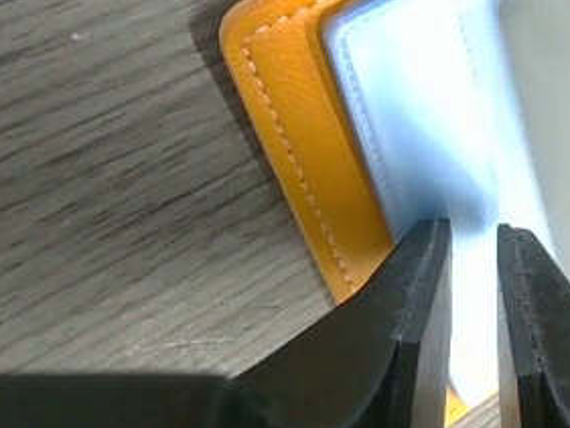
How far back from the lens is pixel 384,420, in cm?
7.5 centimeters.

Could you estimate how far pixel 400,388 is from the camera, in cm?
8.5 centimeters.

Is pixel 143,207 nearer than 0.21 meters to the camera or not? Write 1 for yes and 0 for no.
1

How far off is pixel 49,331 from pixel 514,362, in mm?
71 millimeters.

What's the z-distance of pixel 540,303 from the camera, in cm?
10.0 centimeters.

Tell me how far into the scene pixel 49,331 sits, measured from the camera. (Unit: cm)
13.2 centimeters.

